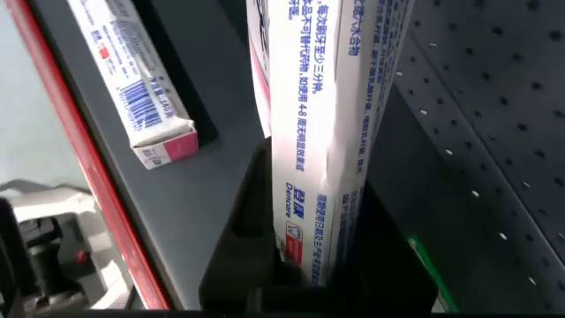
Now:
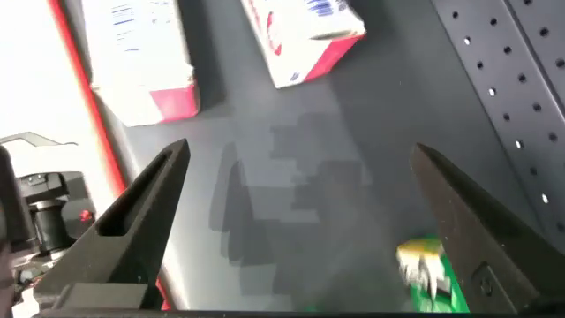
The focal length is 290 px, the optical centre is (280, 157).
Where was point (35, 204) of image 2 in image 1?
[30, 250]
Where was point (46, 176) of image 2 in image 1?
[38, 221]
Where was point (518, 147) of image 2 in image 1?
[450, 154]
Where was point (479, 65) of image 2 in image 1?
[412, 93]
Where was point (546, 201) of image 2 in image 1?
[474, 194]
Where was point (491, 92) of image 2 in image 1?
[423, 113]
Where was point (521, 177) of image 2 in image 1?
[455, 177]
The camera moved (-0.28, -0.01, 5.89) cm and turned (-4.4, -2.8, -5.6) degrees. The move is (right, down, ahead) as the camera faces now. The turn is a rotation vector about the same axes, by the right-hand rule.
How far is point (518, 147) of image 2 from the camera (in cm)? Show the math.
Match in image 1: (450, 154)
Lens distortion: small
Without the rotation = (450, 154) rotated by (4.4, 2.8, 5.6) degrees = (470, 149)
Disparity in x = 470 - 518 = -48 px
Pixels from centre = 470 - 280 = 190 px
Depth = (focal length · move right - pixels from centre · move ahead) / disparity = (290 · (-0.28) - 190 · 5.89) / (-48) = (-81.2 - 1119.1) / (-48) = -1200.3 / (-48) = 25.0 cm
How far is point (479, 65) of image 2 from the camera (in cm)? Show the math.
Match in image 1: (412, 93)
Lens distortion: small
Without the rotation = (412, 93) rotated by (4.4, 2.8, 5.6) degrees = (439, 82)
Disparity in x = 439 - 479 = -40 px
Pixels from centre = 439 - 280 = 159 px
Depth = (focal length · move right - pixels from centre · move ahead) / disparity = (290 · (-0.28) - 159 · 5.89) / (-40) = (-81.2 - 936.51) / (-40) = -1017.71 / (-40) = 25.4 cm
